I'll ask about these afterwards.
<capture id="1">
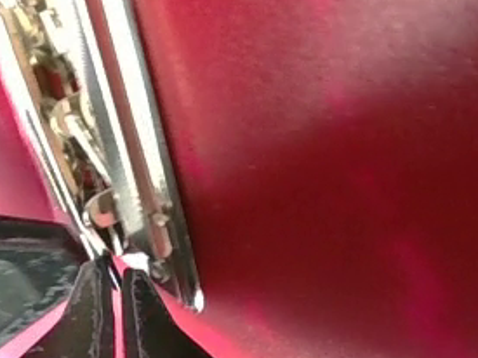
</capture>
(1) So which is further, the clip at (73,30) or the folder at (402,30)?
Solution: Of the clip at (73,30) and the folder at (402,30), the more remote from the camera is the clip.
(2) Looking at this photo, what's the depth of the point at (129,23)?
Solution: Measured from the camera, the point at (129,23) is 9.9 centimeters away.
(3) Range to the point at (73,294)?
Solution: The estimated depth of the point at (73,294) from the camera is 11.6 centimeters.
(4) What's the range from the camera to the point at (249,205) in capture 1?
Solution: The point at (249,205) in capture 1 sits 10.7 centimeters from the camera.
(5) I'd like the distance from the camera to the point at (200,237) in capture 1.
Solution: From the lens, the point at (200,237) in capture 1 is about 12.1 centimeters away.
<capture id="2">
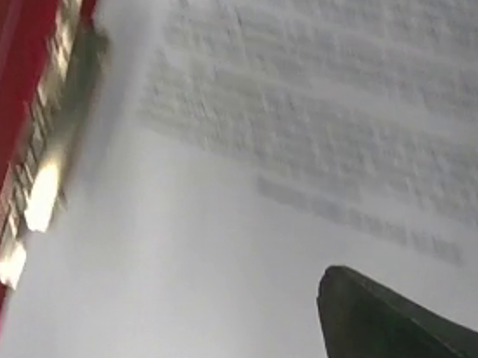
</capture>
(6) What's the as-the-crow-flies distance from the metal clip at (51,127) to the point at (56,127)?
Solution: From the metal clip at (51,127) to the point at (56,127) it is 0.2 centimeters.
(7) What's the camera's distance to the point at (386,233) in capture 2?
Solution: The scene depth at the point at (386,233) in capture 2 is 22.8 centimeters.
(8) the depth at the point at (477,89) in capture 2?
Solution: In camera coordinates, the point at (477,89) in capture 2 has a depth of 22.0 centimeters.
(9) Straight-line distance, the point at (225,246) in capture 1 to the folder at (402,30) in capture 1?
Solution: Taking depth into account, the point at (225,246) in capture 1 and the folder at (402,30) in capture 1 are 5.6 centimeters apart.
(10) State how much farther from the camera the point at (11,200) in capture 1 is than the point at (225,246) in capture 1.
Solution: The depth of the point at (11,200) in capture 1 exceeds that of the point at (225,246) in capture 1 by 5.8 centimeters.
